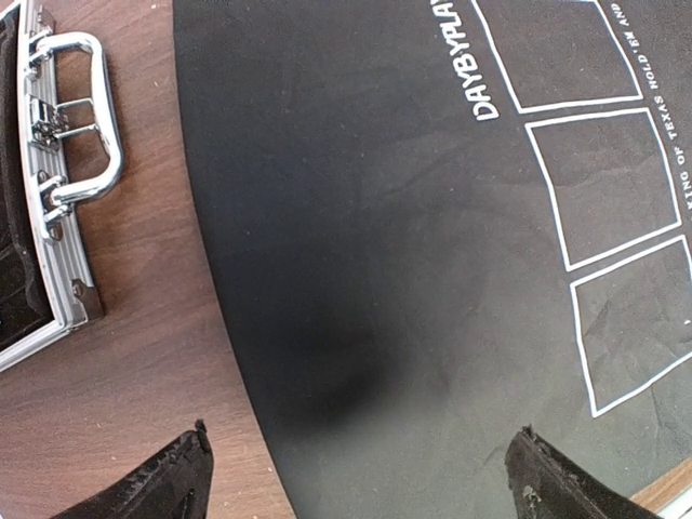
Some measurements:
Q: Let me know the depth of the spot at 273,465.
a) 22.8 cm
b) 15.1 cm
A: b
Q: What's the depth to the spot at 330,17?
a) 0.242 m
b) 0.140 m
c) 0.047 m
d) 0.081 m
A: b
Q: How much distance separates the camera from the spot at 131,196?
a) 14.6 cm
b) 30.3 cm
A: a
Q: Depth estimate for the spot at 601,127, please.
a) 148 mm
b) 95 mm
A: a
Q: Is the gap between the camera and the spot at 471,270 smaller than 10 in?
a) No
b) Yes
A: b
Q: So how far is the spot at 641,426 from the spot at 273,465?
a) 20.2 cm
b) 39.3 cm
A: a
